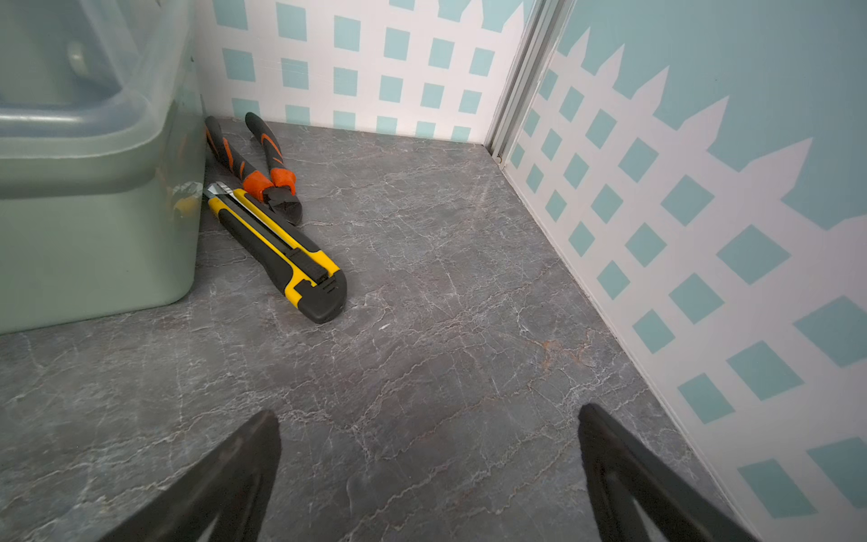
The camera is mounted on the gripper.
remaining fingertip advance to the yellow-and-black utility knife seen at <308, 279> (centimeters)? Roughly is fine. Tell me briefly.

Around 12 centimetres forward.

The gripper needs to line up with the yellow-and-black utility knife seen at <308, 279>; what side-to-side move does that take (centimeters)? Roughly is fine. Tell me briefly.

Roughly 8 centimetres left.

